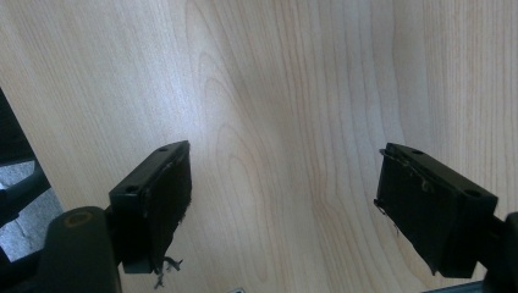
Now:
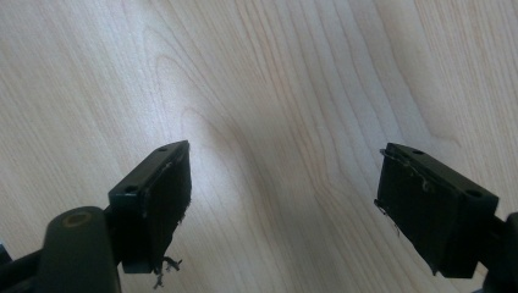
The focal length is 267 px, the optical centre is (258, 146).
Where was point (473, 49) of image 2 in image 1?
[462, 118]
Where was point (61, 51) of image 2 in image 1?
[128, 60]
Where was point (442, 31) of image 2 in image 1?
[443, 99]
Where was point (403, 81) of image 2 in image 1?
[402, 133]
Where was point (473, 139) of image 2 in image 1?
hidden
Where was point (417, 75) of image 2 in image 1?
[414, 130]
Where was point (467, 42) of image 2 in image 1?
[459, 112]
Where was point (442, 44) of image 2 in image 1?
[440, 110]
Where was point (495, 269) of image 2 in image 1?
on the gripper
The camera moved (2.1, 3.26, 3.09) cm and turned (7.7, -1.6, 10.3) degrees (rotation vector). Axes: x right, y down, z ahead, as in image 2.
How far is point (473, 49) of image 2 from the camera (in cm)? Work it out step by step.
Same point in image 1: (462, 118)
Lens distortion: small
Without the rotation = (462, 118) rotated by (-7.7, 1.6, -10.3) degrees = (466, 117)
Disparity in y = 117 - 49 = 68 px
Pixels from centre = 117 - 146 = -29 px
Depth = (focal length · move down - pixels from centre · move ahead) / disparity = (267 · 3.26 - (-29) · 3.09) / 68 = (870.42 - (-89.61)) / 68 = 960.03 / 68 = 14.1 cm
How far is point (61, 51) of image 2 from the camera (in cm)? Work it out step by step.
Same point in image 1: (128, 60)
Lens distortion: small
Without the rotation = (128, 60) rotated by (-7.7, 1.6, -10.3) degrees = (131, 122)
Disparity in y = 122 - 51 = 71 px
Pixels from centre = 122 - 146 = -24 px
Depth = (focal length · move down - pixels from centre · move ahead) / disparity = (267 · 3.26 - (-24) · 3.09) / 71 = (870.42 - (-74.16)) / 71 = 944.58 / 71 = 13.3 cm
